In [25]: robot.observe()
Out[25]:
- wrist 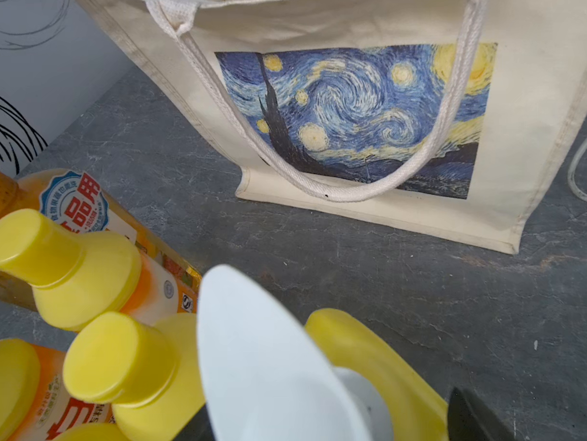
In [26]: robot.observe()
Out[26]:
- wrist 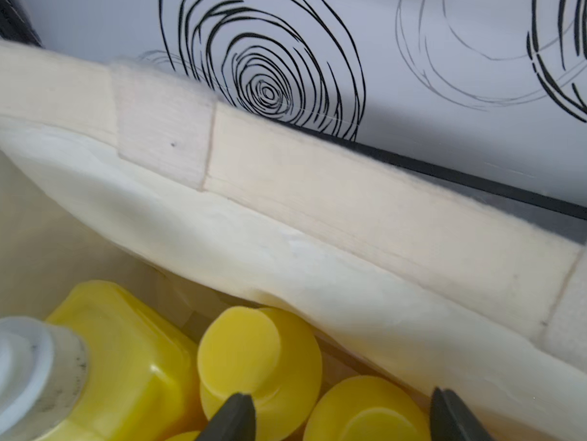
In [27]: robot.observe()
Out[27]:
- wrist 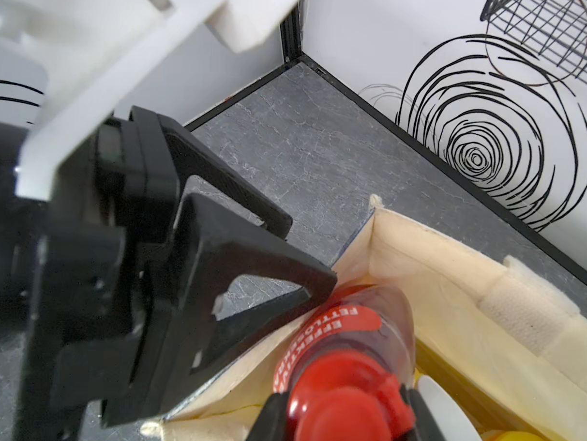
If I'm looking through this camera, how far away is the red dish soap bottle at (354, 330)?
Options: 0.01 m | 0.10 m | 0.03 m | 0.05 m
0.10 m
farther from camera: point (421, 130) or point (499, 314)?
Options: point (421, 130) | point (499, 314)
point (421, 130)
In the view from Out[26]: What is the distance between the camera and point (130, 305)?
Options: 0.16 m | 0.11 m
0.16 m
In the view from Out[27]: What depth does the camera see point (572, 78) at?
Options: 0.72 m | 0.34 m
0.34 m
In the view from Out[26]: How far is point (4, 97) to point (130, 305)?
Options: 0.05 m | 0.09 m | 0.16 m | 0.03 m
0.09 m
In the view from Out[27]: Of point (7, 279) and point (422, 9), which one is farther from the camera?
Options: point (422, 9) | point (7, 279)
point (422, 9)
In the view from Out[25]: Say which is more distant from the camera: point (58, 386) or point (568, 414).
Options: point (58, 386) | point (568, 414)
point (568, 414)
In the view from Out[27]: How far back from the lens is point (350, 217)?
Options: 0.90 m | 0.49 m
0.49 m
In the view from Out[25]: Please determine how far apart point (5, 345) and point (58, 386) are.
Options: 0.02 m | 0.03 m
0.03 m
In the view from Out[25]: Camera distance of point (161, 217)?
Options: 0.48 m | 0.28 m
0.48 m
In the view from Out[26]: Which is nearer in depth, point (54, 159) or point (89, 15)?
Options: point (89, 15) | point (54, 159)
point (54, 159)
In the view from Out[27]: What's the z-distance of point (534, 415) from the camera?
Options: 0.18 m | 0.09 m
0.18 m
